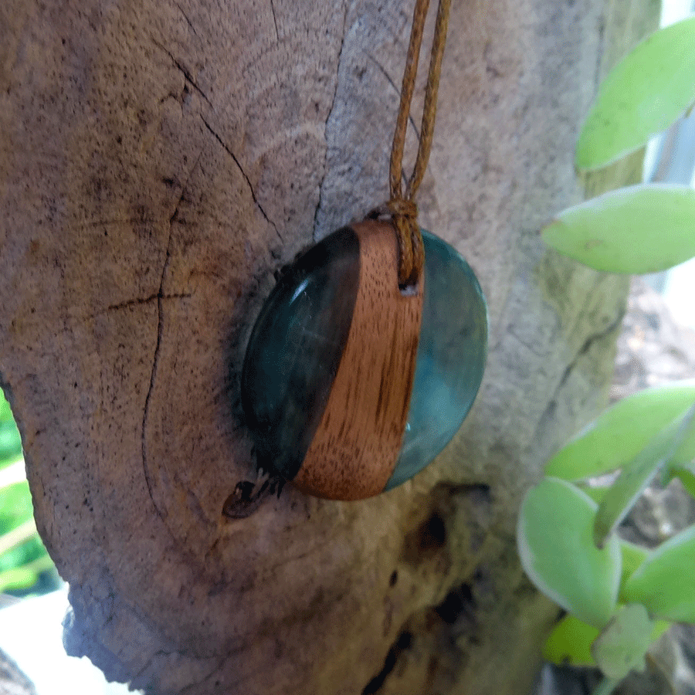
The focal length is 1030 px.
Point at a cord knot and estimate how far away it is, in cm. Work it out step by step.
Pixel: (407, 240)
Edge pixels: (402, 198), (412, 284)
Size in pixels = √((412 − 402)² + (284 − 198)²) = 87 px
True size ≈ 1.1 cm
Depth = focal length × true size / size in pixels = 1030 × 1.1 / 87 = 13.0 cm
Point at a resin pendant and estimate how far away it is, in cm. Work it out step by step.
Pixel: (364, 364)
Edge pixels: (296, 485), (435, 237)
Size in pixels = √((435 − 296)² + (485 − 237)²) = 284 px
True size ≈ 3.6 cm
Depth = focal length × true size / size in pixels = 1030 × 3.6 / 284 = 13.1 cm
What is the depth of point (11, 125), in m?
0.111
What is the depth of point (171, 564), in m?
0.135
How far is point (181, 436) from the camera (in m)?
0.132
